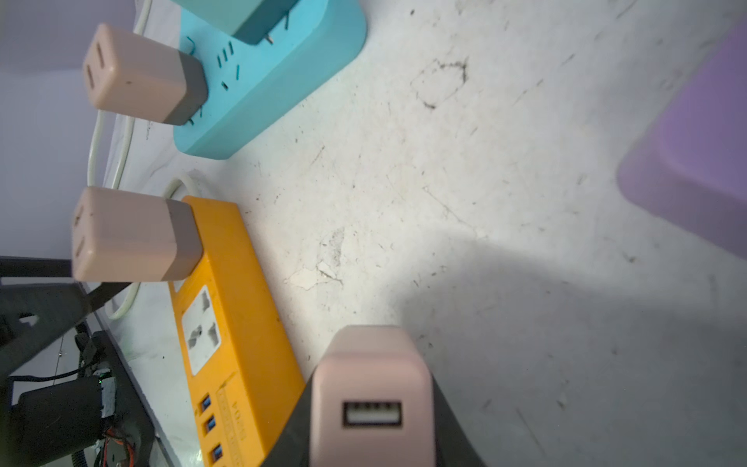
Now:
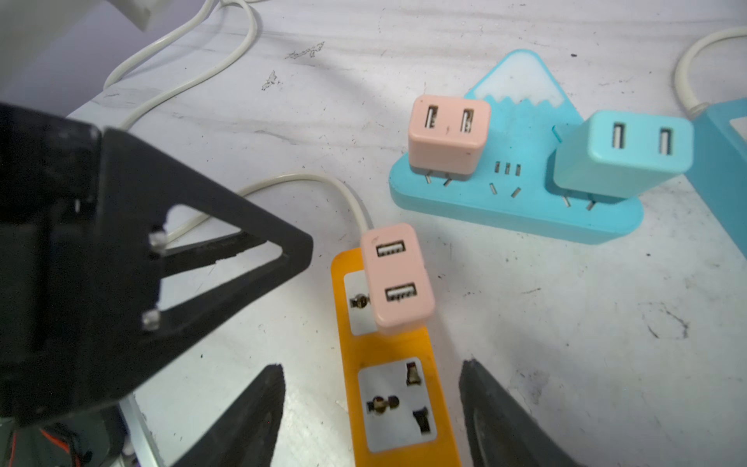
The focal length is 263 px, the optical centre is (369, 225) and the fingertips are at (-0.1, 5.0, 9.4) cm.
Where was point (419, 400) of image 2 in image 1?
[210, 319]
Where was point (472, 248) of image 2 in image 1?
[272, 151]
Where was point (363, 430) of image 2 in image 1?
[189, 362]
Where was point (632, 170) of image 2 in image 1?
out of view
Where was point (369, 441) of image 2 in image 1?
[192, 368]
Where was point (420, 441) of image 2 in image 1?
[214, 351]
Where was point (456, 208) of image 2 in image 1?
[221, 129]
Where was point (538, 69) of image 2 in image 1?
out of view
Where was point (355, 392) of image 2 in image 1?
[181, 336]
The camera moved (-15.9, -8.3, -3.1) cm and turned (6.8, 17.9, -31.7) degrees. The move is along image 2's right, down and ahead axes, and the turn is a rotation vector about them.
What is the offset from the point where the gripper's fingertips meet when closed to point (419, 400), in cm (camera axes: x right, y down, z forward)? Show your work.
In image 1: (210, 319)
Lens distortion: small
Corrected for the turn = (210, 319) rotated by (-6.8, -17.9, 31.7) degrees = (8, 227)
Disparity in x = 8 - 419 = -411 px
Pixels from centre = 8 - 369 = -361 px
Depth = (focal length * move right - pixels from centre * move ahead) / disparity = (263 * (-15.9) - (-361) * (-3.1)) / (-411) = (-4181.7 - 1119.1) / (-411) = -5300.8 / (-411) = 12.9 cm
Right of the camera ~ 2.5 cm
Down from the camera ~ 8.0 cm
Offset = (right, down, depth) - fingertips = (2.5, 8.0, 12.9) - (-0.1, 5.0, 9.4) = (2.6, 3.0, 3.5) cm
Between the fingers? no
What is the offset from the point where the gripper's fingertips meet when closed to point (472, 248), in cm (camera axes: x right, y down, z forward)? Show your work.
In image 1: (272, 151)
Lens distortion: small
Corrected for the turn = (272, 151) rotated by (-6.8, -17.9, 31.7) degrees = (230, 107)
Disparity in x = 230 - 472 = -242 px
Pixels from centre = 230 - 369 = -139 px
Depth = (focal length * move right - pixels from centre * move ahead) / disparity = (263 * (-15.9) - (-139) * (-3.1)) / (-242) = (-4181.7 - 430.9) / (-242) = -4612.6 / (-242) = 19.1 cm
Right of the camera ~ 7.5 cm
Down from the camera ~ 1.5 cm
Offset = (right, down, depth) - fingertips = (7.5, 1.5, 19.1) - (-0.1, 5.0, 9.4) = (7.6, -3.5, 9.7) cm
Between the fingers? no
